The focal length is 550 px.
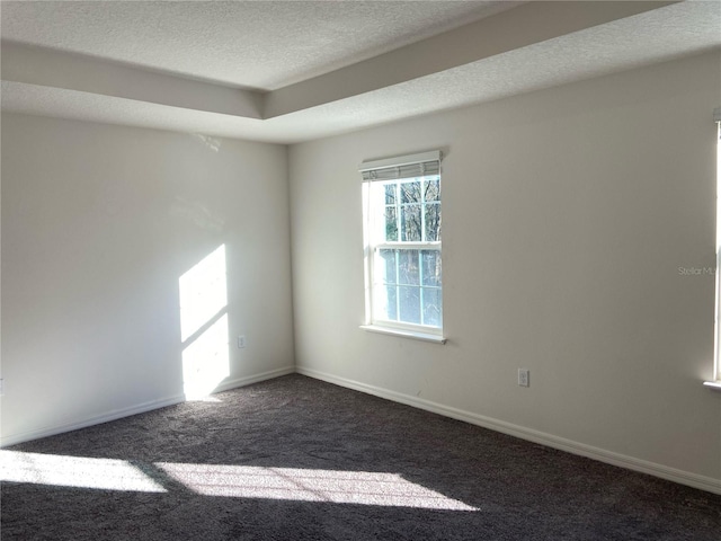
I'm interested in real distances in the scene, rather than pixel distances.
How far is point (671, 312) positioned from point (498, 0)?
1810 mm

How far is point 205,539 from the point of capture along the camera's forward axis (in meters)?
2.51

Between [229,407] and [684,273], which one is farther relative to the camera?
[229,407]

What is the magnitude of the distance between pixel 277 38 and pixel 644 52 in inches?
72.5

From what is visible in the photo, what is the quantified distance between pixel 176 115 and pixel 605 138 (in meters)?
2.78

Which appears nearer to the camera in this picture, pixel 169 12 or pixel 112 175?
pixel 169 12

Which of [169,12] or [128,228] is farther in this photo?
[128,228]

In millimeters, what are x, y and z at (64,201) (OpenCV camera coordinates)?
(-2071, -485, 3875)

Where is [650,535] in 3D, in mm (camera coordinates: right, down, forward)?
(1288, 1178, 2457)

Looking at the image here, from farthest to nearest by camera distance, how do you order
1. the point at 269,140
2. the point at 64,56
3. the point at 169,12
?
the point at 269,140 > the point at 64,56 > the point at 169,12

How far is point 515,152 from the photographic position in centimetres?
353

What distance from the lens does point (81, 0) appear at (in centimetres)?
238

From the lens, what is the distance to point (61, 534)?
2.57 m

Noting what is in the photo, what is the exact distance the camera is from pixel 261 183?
5059mm

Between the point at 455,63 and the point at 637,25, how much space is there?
86 centimetres

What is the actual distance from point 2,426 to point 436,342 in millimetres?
3004

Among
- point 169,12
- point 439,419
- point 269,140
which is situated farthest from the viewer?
point 269,140

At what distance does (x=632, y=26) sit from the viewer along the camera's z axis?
2354 millimetres

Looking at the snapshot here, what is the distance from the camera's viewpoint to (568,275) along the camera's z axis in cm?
332

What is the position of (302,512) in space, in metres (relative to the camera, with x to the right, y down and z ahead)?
(-0.29, 1.19, 2.72)

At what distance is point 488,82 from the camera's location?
319 cm

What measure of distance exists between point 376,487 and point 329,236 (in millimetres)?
2485

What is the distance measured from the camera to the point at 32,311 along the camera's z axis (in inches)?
148
